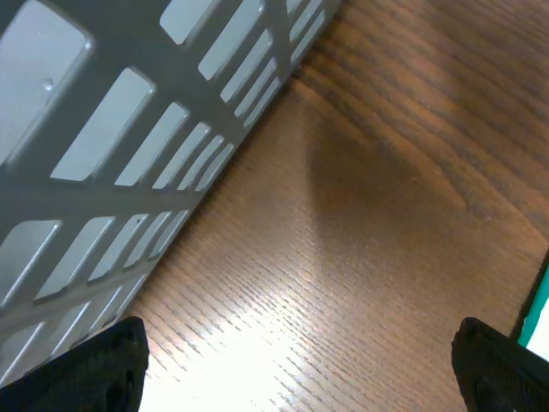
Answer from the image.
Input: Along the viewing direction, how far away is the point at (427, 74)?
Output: 20.7 cm.
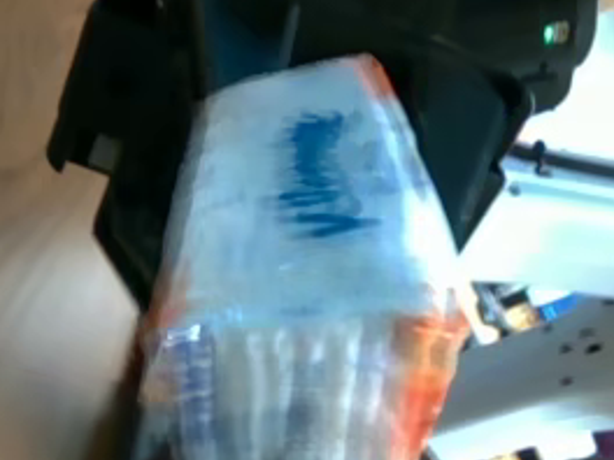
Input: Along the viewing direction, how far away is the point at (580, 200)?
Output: 31.0 cm.
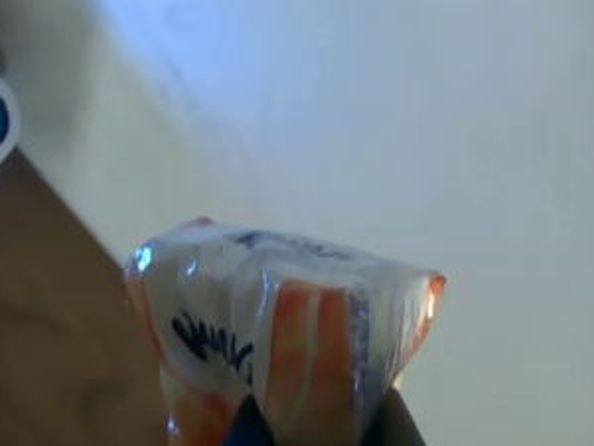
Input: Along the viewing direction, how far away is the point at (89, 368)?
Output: 46.9 cm.
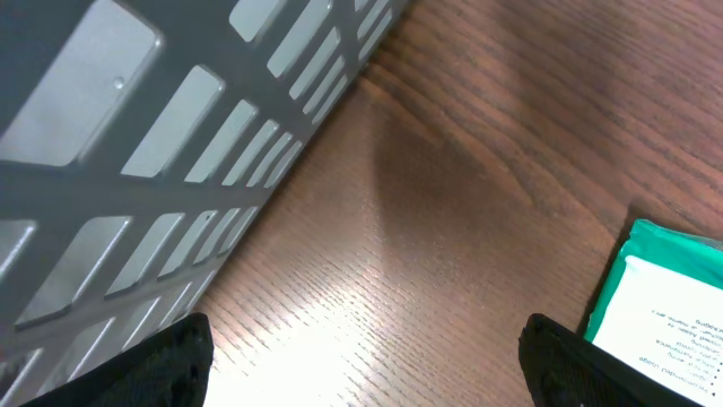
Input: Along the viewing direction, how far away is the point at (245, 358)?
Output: 21.9 cm.
